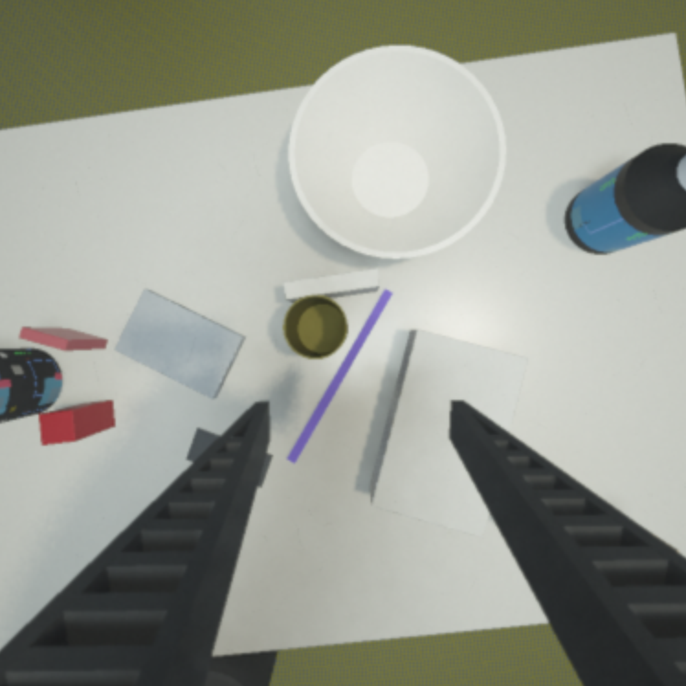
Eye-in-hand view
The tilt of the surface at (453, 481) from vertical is 90°.
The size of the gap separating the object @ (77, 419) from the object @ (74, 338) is 5 centimeters.
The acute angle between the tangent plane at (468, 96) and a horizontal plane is 57°.
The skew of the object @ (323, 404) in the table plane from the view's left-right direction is 60°.
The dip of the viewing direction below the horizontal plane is 88°.
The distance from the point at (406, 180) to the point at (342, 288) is 14 centimeters.
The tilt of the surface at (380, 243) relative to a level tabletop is 55°.
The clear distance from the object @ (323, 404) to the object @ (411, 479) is 3 centimeters.
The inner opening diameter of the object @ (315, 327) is 5 centimeters.
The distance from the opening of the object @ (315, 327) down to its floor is 8 centimeters.
